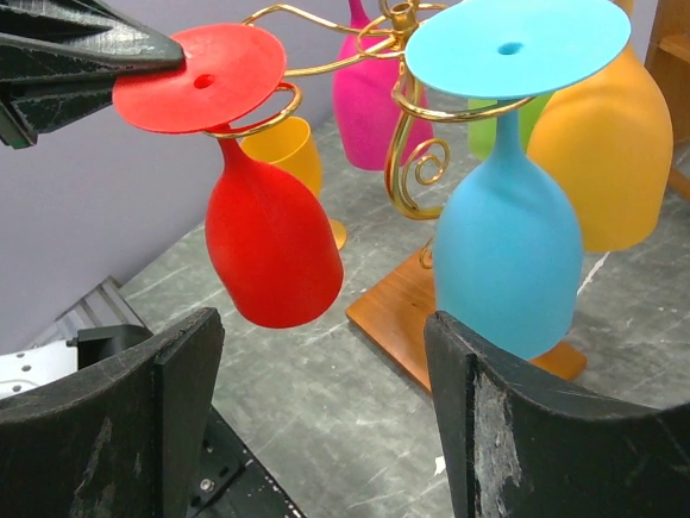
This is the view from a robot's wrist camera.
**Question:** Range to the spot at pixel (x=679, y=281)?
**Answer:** 457mm.

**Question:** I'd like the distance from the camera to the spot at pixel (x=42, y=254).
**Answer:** 612mm.

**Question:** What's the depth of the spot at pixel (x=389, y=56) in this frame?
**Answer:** 240mm.

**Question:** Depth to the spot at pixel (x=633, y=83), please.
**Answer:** 241mm.

